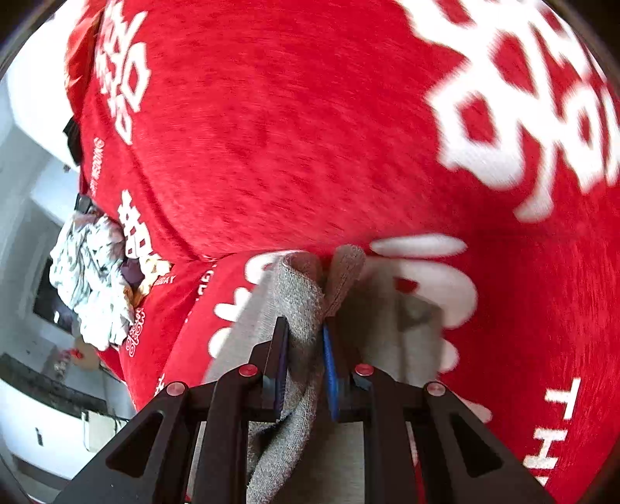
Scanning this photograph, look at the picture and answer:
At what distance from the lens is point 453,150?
10.2 cm

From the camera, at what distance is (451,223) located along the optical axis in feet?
0.504

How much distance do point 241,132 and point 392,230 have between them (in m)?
0.150

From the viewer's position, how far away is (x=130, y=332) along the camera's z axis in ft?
2.211

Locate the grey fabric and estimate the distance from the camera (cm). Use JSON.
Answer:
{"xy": [306, 295], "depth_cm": 11.6}

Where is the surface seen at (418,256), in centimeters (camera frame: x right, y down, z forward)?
(11.0, -0.8, 21.1)

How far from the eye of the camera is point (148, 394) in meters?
0.440

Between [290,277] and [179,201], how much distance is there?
0.865ft

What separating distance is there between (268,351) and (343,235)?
16.3cm

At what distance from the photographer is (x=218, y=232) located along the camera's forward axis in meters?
0.318

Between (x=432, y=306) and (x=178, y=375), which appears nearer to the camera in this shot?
(x=432, y=306)

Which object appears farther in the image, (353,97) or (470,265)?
(470,265)

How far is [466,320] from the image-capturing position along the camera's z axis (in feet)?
0.504

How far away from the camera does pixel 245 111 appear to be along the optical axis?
0.148 m

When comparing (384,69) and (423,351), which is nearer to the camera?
(384,69)

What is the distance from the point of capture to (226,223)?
0.930 ft

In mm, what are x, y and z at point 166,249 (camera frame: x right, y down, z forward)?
(-336, -38, 514)

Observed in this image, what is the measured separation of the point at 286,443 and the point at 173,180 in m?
0.312
